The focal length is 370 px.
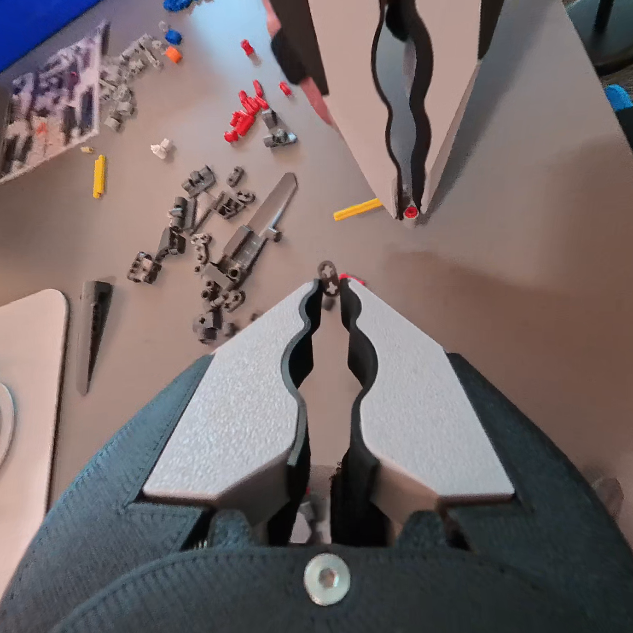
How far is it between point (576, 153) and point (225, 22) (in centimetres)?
30.4

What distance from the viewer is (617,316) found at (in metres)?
0.153

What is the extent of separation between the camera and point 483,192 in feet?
0.629

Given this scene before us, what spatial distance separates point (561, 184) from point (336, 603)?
0.201 metres

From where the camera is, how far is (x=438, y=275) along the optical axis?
0.190m

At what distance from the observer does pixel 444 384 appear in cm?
8.4

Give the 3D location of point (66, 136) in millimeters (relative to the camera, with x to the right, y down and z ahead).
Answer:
(-250, -181, 388)

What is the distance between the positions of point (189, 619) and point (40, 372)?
326 millimetres

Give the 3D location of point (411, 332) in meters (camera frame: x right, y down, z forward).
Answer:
(0.027, 0.005, 0.102)

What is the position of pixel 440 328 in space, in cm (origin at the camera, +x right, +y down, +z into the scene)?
(6.3, 0.6, 18.3)

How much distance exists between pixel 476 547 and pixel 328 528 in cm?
14.7

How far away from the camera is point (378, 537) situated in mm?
173

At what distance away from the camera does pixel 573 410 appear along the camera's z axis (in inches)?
5.94

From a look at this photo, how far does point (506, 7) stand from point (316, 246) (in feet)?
0.575

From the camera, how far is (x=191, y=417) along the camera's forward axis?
78 millimetres

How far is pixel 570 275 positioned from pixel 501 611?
6.36 inches

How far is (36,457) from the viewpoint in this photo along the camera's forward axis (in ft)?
0.916

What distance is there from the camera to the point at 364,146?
0.160 metres
